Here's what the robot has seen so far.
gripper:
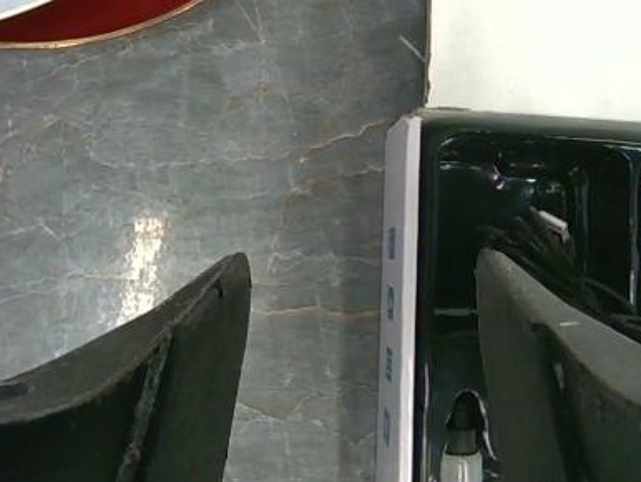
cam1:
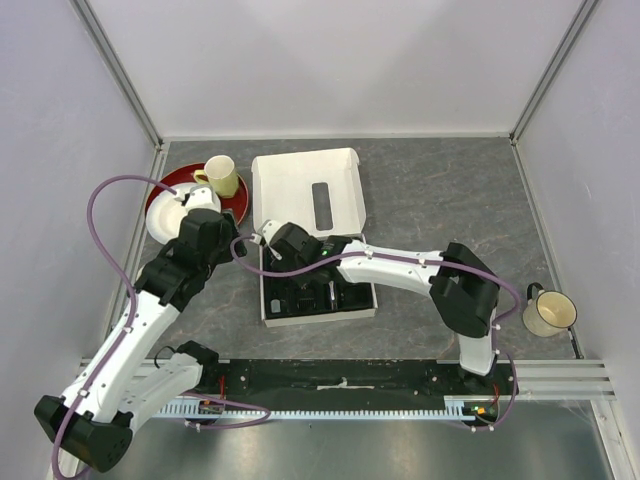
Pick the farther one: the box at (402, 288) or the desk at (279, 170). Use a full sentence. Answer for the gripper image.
As for the box at (402, 288) and the desk at (279, 170), the farther away is the desk.
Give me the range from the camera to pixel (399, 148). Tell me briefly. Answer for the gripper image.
The range from the camera to pixel (399, 148) is 305 mm.
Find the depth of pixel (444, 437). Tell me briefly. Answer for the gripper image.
The z-distance from the camera to pixel (444, 437) is 299 mm.
